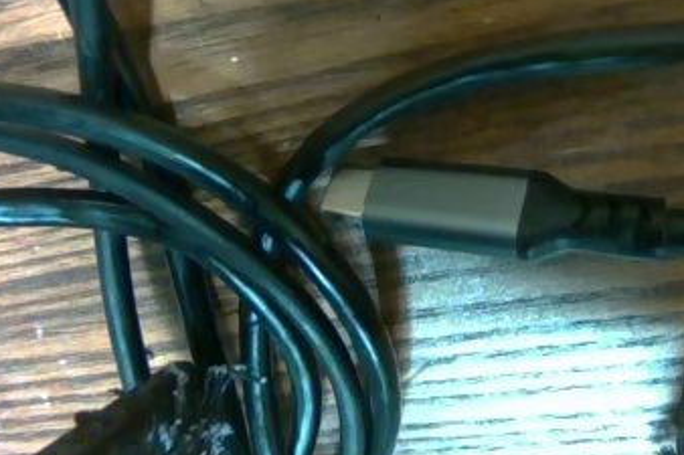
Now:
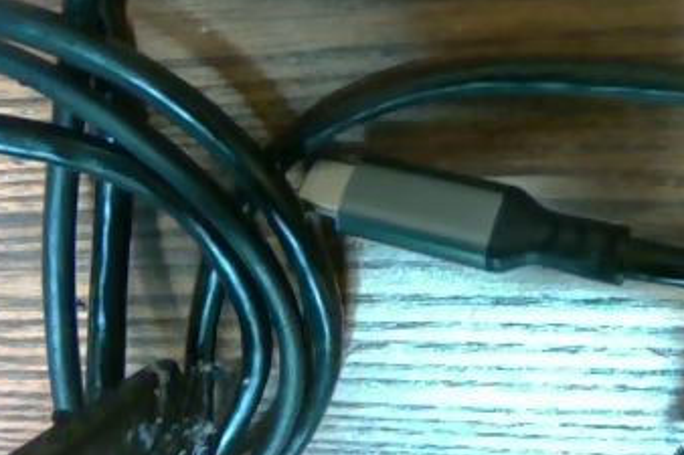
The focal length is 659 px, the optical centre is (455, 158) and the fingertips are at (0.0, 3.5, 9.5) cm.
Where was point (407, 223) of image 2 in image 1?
[432, 221]
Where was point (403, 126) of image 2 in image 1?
[433, 127]
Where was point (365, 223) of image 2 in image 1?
[391, 227]
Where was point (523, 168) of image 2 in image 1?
[571, 157]
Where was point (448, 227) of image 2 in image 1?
[474, 220]
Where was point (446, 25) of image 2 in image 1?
[474, 19]
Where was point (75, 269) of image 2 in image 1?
[138, 318]
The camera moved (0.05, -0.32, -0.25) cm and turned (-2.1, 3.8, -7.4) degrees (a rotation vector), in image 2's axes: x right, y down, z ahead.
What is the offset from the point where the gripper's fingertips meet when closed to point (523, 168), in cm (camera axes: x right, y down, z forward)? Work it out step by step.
Same point in image 1: (571, 157)
Lens distortion: small
Without the rotation = (571, 157) rotated by (2.1, -3.8, 7.4) degrees = (527, 145)
Parallax in y = 145 - 168 = -23 px
Pixels from centre = 145 - 158 = -13 px
Depth = (focal length * move down - pixels from centre * move ahead) / parallax = (659 * (-0.32) - (-13) * (-0.25)) / (-23) = (-210.88 - 3.25) / (-23) = -214.13 / (-23) = 9.3 cm
Right of the camera = (x - centre x) * depth / focal length = (523 - 455) * 9.3 / 659 = 1.0 cm
Down from the camera = (y - centre y) * depth / focal length = (168 - 158) * 9.3 / 659 = 0.1 cm
Offset = (right, down, depth) - fingertips = (1.0, 0.1, 9.3) - (0.0, 3.5, 9.5) = (1.0, -3.4, -0.2) cm
Between the fingers? no
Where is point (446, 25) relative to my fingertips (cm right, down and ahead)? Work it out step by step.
Same point in image 1: (474, 19)
Lens distortion: small
Without the rotation = (474, 19) rotated by (2.1, -3.8, 7.4) degrees = (450, -5)
Parallax in y = -5 - 25 = -30 px
Pixels from centre = -5 - 158 = -163 px
Depth = (focal length * move down - pixels from centre * move ahead) / parallax = (659 * (-0.32) - (-163) * (-0.25)) / (-30) = (-210.88 - 40.75) / (-30) = -251.63 / (-30) = 8.4 cm
Right of the camera = (x - centre x) * depth / focal length = (446 - 455) * 8.4 / 659 = -0.1 cm
Down from the camera = (y - centre y) * depth / focal length = (25 - 158) * 8.4 / 659 = -1.7 cm
Offset = (right, down, depth) - fingertips = (-0.1, -1.7, 8.4) - (0.0, 3.5, 9.5) = (-0.1, -5.2, -1.1) cm
Between the fingers? no
